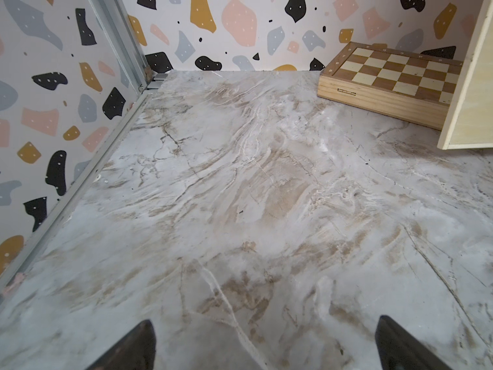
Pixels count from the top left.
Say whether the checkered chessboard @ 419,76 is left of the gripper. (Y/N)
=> N.
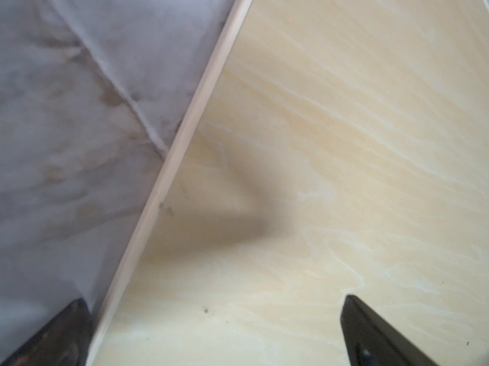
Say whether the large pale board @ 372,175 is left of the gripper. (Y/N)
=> N.
